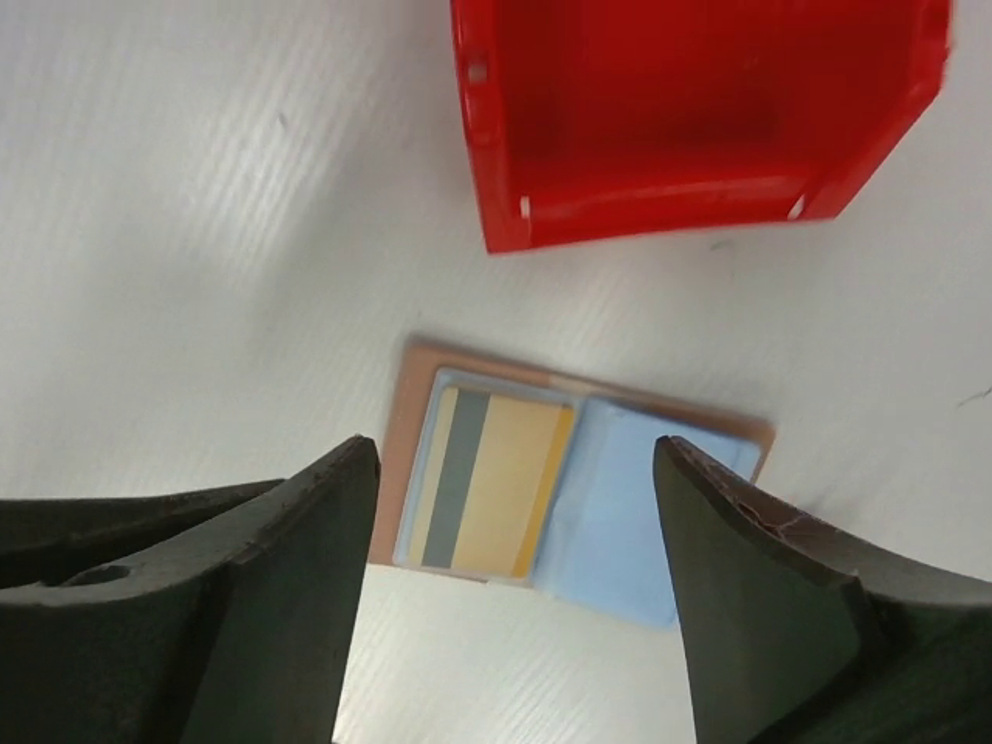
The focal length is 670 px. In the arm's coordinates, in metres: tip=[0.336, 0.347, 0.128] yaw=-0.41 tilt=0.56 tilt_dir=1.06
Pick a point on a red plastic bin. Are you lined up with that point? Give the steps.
Red plastic bin: pixel (667, 115)
Spot straight below the gripper: (498, 316)
Offset right in the picture ≈ 0.060 m
Offset up in the picture ≈ 0.074 m
Picture right, in the arm's axes = (cos(yaw), sin(yaw)) = (cos(-0.41), sin(-0.41)) = (0.917, -0.399)
Picture up, in the arm's axes = (-sin(yaw), cos(yaw)) = (0.399, 0.917)
Move = offset right · picture right + offset up · picture up = 0.060 · (0.917, -0.399) + 0.074 · (0.399, 0.917) = (0.085, 0.044) m
Target = tip + move = (0.336, 0.347) + (0.085, 0.044) = (0.421, 0.391) m
Length of the move = √(0.085² + 0.044²) = 0.096 m
Lined up (within 0.02 m)? 0.096 ≥ 0.02, so no
